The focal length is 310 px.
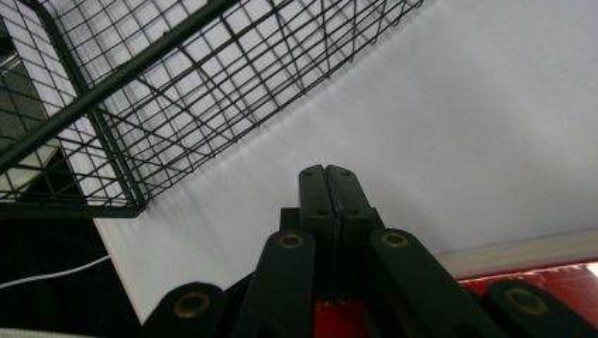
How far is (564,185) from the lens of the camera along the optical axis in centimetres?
12.5

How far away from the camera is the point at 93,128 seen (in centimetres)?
16.3

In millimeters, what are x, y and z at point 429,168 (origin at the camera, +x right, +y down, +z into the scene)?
(58, 0, 136)

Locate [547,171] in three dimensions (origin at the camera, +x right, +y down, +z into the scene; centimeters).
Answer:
(10.4, 0.1, 12.7)

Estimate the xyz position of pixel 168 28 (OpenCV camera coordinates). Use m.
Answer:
(-0.071, -0.077, 0.167)

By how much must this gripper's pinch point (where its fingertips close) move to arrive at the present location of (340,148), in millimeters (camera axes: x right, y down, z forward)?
(11, -16, 32)

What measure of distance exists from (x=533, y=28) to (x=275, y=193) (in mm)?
138

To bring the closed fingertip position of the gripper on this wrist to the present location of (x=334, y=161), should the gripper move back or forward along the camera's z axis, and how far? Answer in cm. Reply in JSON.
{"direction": "forward", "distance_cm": 3.1}

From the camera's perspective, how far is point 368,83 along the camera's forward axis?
0.146 meters

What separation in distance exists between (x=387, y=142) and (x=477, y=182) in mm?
42

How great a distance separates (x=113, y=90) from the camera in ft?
0.237

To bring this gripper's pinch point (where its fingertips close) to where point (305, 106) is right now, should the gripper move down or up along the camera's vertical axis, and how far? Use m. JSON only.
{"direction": "up", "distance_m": 0.037}

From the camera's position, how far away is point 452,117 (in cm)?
13.7

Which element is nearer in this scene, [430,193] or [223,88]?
[430,193]

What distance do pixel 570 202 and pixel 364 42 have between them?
0.112 metres

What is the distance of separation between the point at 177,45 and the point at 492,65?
0.439ft

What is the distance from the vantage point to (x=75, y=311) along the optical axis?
0.762 feet

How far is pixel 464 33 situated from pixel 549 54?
3.6 cm

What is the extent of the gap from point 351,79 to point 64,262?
10.13 inches

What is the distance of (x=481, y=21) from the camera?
140mm

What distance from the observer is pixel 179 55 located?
0.537 ft

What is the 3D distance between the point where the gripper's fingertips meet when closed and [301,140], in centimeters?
4.2

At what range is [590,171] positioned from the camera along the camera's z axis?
12.4cm

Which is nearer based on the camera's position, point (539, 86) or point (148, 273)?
point (539, 86)
